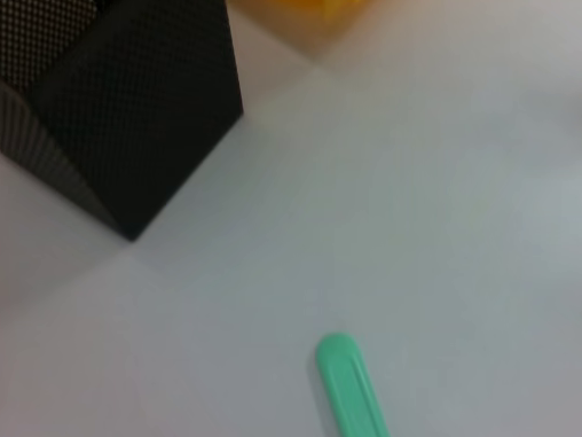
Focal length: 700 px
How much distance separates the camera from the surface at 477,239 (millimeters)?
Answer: Maybe 267 mm.
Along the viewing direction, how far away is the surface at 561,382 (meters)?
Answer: It's 0.247 m away.
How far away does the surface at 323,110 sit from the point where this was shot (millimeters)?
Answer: It's roughly 289 mm from the lens.
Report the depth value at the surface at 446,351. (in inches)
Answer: I'd say 9.9 in.
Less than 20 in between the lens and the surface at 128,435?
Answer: Yep.
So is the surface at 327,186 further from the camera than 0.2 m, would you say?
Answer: Yep.
